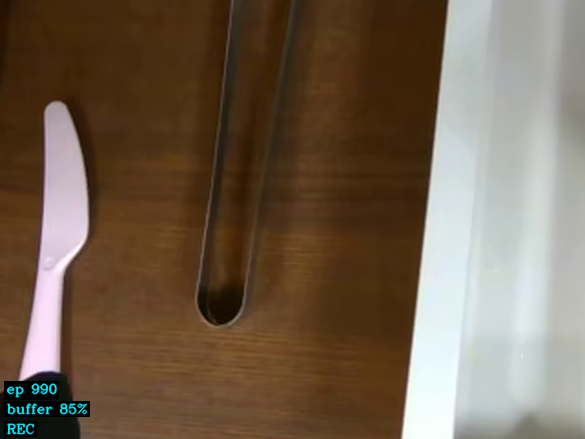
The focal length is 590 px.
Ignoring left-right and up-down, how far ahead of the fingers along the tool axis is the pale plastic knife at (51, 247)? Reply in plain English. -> 16.3 cm forward.
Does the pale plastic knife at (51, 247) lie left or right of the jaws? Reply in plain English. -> For the pale plastic knife at (51, 247), it's left.
